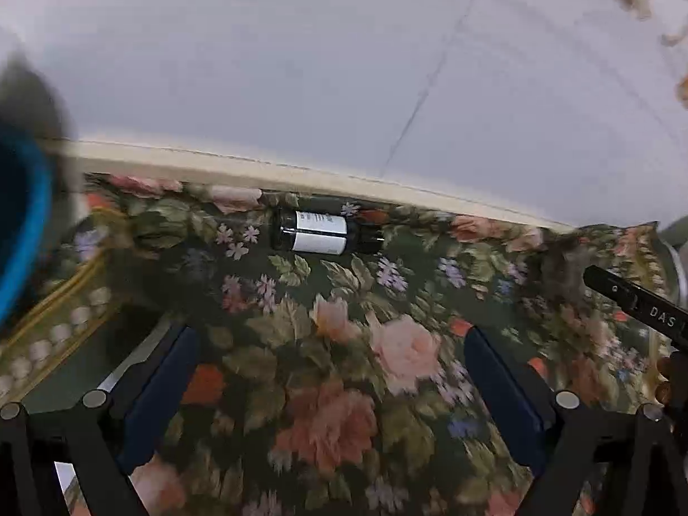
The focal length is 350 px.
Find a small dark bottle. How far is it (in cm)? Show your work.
Pixel: (294, 229)
Edges: (271, 229), (383, 237)
Apparent size = √((383 − 271)² + (237 − 229)²) = 112 px
Real size ≈ 8.0 cm
Depth = focal length × real size ÷ apparent size = 350 × 8.0 ÷ 112 = 25.0 cm
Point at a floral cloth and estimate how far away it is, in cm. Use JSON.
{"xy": [337, 454], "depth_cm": 16.9}
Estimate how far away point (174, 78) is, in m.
0.147
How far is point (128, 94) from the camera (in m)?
0.151
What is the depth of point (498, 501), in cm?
15.6
